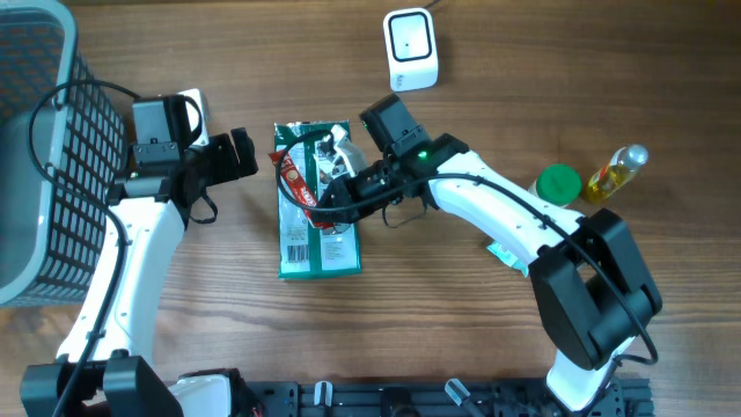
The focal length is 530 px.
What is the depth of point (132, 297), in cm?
45.8
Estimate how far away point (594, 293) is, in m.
0.488
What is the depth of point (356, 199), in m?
0.719
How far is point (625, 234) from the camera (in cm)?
46.5
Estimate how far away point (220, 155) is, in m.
0.726
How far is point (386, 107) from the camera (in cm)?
65.9
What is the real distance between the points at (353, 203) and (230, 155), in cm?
18.1
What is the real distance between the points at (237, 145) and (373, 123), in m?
0.200
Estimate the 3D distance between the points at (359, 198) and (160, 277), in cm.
29.7
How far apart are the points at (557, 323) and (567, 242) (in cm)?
7.6
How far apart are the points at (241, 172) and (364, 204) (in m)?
0.181
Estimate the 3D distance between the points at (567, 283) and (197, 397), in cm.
41.6
